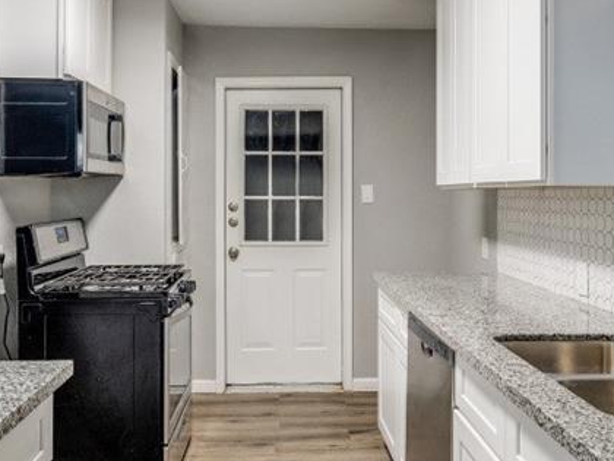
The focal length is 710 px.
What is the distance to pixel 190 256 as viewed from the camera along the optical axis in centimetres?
462

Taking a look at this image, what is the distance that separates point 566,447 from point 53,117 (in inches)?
91.6

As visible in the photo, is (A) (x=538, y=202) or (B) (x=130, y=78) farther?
(B) (x=130, y=78)

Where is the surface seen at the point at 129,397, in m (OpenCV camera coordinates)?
(-0.74, 0.69, 3.04)

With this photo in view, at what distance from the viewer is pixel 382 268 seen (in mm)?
4732

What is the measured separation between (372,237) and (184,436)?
1.85 m

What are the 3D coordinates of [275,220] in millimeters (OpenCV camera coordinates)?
(-204, -75, 4723)

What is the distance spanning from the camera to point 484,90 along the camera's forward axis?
279cm

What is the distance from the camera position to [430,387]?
2.40 metres

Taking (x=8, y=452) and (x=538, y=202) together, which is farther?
(x=538, y=202)

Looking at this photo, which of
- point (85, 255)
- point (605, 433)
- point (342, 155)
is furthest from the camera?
point (342, 155)

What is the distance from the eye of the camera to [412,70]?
184 inches

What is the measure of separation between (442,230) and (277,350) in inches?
53.2

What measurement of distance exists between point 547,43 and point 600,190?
65cm

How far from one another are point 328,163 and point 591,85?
2.62m

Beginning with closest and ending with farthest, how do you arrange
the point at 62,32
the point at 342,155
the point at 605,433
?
the point at 605,433
the point at 62,32
the point at 342,155

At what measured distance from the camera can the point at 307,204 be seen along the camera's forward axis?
4725 millimetres

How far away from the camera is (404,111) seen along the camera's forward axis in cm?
468

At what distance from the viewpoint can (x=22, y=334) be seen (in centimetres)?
304

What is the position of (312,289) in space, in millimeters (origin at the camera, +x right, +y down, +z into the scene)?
(37, 379, 4761)

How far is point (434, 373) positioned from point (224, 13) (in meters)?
2.78

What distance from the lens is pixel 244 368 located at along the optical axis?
4.76m

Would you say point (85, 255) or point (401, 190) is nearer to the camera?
point (85, 255)
